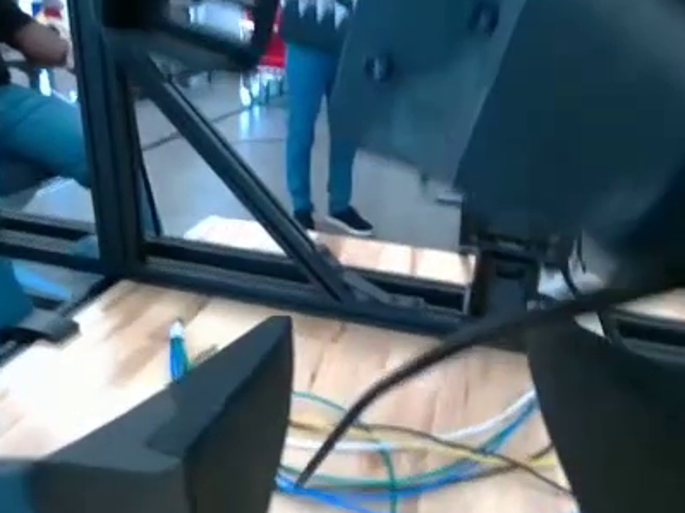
<question>How far apart are the spot at <151, 321> and the spot at <148, 78> in real space, point to point?
[1] 387 millimetres
[2] 106 millimetres
[3] 203 millimetres</question>
<answer>3</answer>
<question>how far is it the spot at <208, 9> to the spot at <529, 445>
[1] 750 millimetres
[2] 337 millimetres
[3] 226 millimetres
[4] 503 millimetres</question>
<answer>2</answer>
<question>Quick one: depth of the spot at <148, 78>?
[1] 237 millimetres
[2] 454 millimetres
[3] 65 millimetres
[4] 124 millimetres</question>
<answer>2</answer>
<question>How far away does the spot at <151, 321> sit from the point where this was shot?
[1] 2665 millimetres
[2] 483 millimetres
[3] 1508 millimetres
[4] 853 millimetres</question>
<answer>2</answer>
<question>depth of the spot at <88, 280>
[1] 178 millimetres
[2] 315 millimetres
[3] 556 millimetres</question>
<answer>3</answer>
<question>Need the farther of the spot at <79, 55> and the spot at <38, 259> from the camera.
[1] the spot at <79, 55>
[2] the spot at <38, 259></question>
<answer>2</answer>
<question>Order the spot at <529, 445> and the spot at <208, 9> by distance to the camera: which is closest?
[1] the spot at <529, 445>
[2] the spot at <208, 9></question>
<answer>2</answer>
